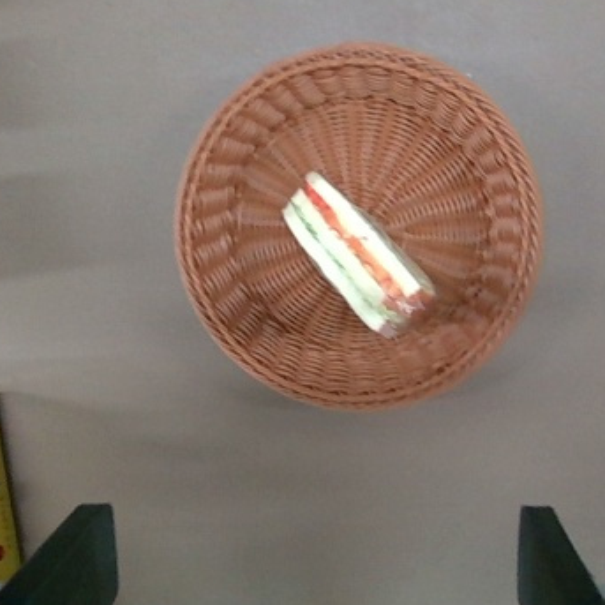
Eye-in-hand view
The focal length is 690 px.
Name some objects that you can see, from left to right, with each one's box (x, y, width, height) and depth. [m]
1. brown wicker basket: [176, 44, 366, 365]; 0.570 m
2. wrapped sandwich: [282, 173, 152, 164]; 0.497 m

